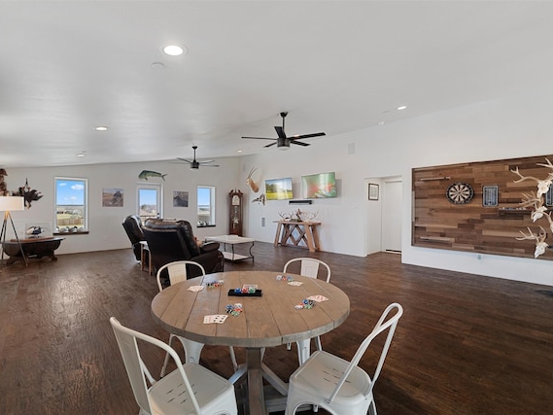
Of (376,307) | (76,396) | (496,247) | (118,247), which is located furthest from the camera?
(118,247)

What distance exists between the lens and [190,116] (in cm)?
406

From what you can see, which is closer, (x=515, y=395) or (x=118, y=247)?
(x=515, y=395)

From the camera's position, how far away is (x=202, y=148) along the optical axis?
275 inches

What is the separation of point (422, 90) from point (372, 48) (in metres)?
1.82

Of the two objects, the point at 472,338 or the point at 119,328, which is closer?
the point at 119,328

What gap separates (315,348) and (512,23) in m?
3.39

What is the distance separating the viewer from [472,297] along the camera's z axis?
13.1ft

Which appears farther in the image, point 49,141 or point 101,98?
point 49,141

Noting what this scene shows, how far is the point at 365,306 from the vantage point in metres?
3.62

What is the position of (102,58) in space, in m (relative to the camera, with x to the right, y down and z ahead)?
(-1.42, -1.21, 2.26)

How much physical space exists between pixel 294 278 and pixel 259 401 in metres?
0.88

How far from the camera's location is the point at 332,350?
2.53 m

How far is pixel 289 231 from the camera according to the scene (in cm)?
882

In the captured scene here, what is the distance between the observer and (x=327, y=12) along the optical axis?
210cm

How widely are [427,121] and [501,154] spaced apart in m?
1.42

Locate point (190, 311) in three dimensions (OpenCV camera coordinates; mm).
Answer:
(-485, 580, 1563)

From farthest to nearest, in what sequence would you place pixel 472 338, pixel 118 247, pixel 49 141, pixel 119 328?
pixel 118 247 → pixel 49 141 → pixel 472 338 → pixel 119 328

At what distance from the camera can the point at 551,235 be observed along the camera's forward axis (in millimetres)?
4517

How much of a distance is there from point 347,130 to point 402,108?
1799 millimetres

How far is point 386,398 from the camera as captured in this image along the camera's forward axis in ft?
6.27

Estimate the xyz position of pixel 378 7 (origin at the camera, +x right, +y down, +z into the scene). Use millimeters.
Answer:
(759, -1496, 2131)

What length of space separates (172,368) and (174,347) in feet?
1.59
